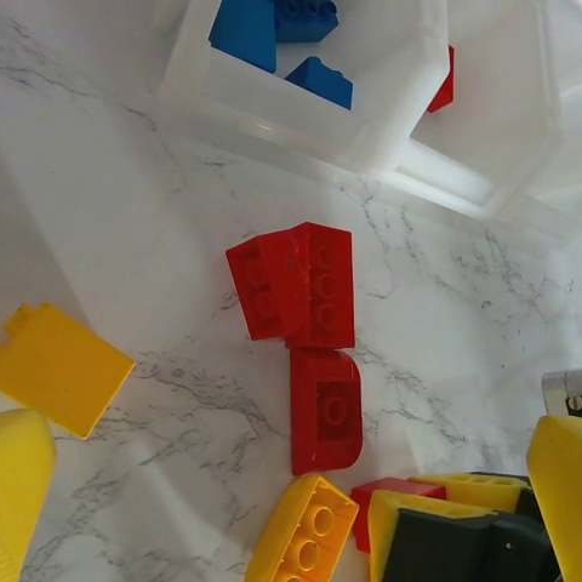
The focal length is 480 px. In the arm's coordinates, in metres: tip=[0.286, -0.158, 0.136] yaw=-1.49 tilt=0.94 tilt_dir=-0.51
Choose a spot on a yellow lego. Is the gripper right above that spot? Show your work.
Yellow lego: pixel (57, 369)
Spot straight below the gripper: (106, 412)
Error right in the picture ≈ -0.026 m
Error up in the picture ≈ 0.015 m
Picture right, in the arm's axes = (cos(yaw), sin(yaw)) = (cos(-1.49), sin(-1.49)) = (0.081, -0.997)
Picture up, in the arm's axes = (-sin(yaw), cos(yaw)) = (0.997, 0.081)
Move = error right × picture right + error up × picture up = -0.026 × (0.081, -0.997) + 0.015 × (0.997, 0.081) = (0.013, 0.027) m
New position = tip + move = (0.286, -0.158) + (0.013, 0.027) = (0.299, -0.131) m
Length of the move = √(0.013² + 0.027²) = 0.030 m
Lined up (within 0.02 m)? 0.030 ≥ 0.02, so no
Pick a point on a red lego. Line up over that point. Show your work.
Red lego: pixel (326, 411)
Spot straight below the gripper: (106, 412)
Error right in the picture ≈ 0.100 m
Error up in the picture ≈ 0.000 m
Picture right, in the arm's axes = (cos(yaw), sin(yaw)) = (cos(-1.49), sin(-1.49)) = (0.081, -0.997)
Picture up, in the arm's axes = (-sin(yaw), cos(yaw)) = (0.997, 0.081)
Move = error right × picture right + error up × picture up = 0.100 × (0.081, -0.997) + 0.000 × (0.997, 0.081) = (0.008, -0.100) m
New position = tip + move = (0.286, -0.158) + (0.008, -0.100) = (0.294, -0.258) m
Length of the move = √(0.008² + (-0.100)²) = 0.100 m
Lined up before moving (within 0.02 m)? 0.100 ≥ 0.02, so no
